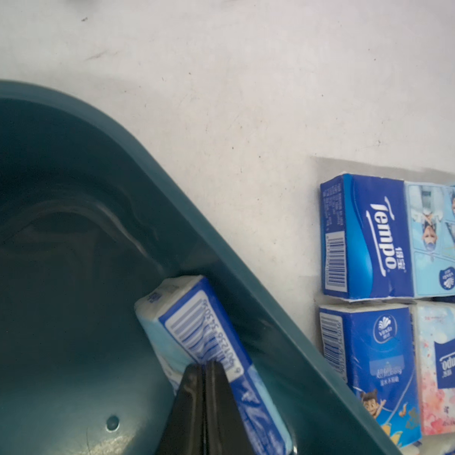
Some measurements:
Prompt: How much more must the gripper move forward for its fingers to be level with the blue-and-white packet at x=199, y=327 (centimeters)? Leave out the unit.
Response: 0.7

